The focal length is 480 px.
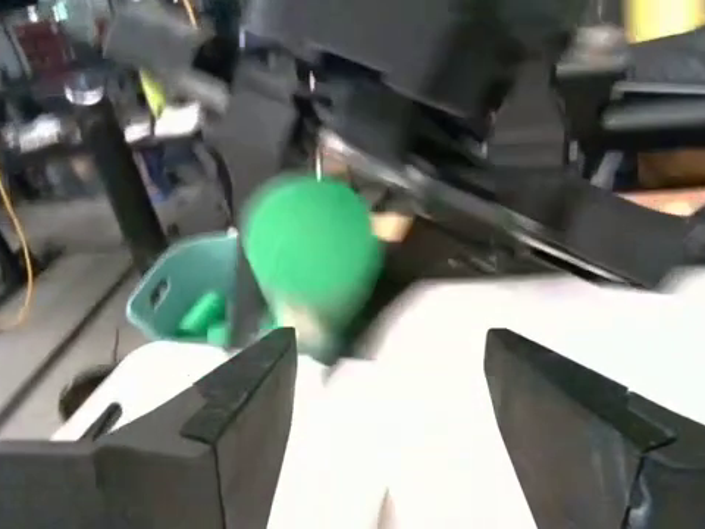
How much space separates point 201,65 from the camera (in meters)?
0.15

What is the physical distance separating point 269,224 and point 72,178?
12.718 ft

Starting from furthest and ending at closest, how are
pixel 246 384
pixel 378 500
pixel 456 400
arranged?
pixel 456 400 → pixel 378 500 → pixel 246 384

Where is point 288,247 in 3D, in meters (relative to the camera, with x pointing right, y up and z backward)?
(-0.015, 0.004, -0.112)

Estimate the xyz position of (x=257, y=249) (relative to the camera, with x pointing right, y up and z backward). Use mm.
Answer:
(-22, 4, -112)

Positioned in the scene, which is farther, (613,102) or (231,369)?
(613,102)

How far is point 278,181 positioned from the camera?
0.473 feet

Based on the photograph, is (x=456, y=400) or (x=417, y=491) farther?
(x=456, y=400)

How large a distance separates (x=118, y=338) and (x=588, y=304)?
6.444ft

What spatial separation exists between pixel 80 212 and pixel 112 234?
2.193 feet

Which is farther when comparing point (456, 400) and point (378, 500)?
point (456, 400)

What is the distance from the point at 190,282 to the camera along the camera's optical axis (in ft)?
1.66

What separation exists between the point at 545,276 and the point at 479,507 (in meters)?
0.27

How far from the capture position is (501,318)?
450mm

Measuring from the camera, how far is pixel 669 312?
1.394ft

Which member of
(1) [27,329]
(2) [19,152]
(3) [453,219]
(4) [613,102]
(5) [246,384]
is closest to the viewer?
(5) [246,384]

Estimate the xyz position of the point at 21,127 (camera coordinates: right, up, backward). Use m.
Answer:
(-1.499, 0.621, -2.082)

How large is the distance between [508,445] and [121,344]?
6.902ft

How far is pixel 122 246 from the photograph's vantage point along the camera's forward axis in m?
2.75

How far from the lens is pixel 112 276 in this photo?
2.44m

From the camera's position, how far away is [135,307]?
42.2cm

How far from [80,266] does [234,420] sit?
2.94 meters

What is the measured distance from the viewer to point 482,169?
141 mm
